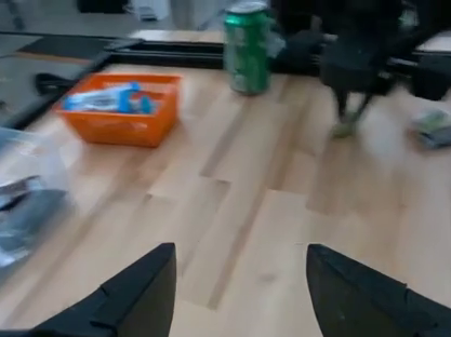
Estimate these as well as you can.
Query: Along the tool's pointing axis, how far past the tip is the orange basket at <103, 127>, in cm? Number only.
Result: 37.1
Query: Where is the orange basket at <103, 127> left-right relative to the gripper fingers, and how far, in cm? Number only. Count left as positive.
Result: 15.4
